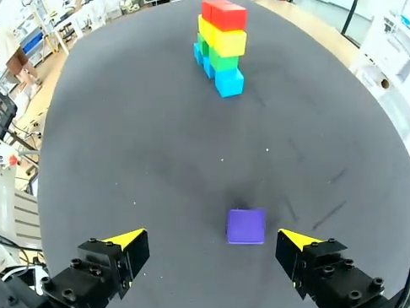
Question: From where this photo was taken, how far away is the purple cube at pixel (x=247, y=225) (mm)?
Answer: Approximately 142 millimeters.

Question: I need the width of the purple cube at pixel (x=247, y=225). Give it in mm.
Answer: Approximately 32 millimeters.

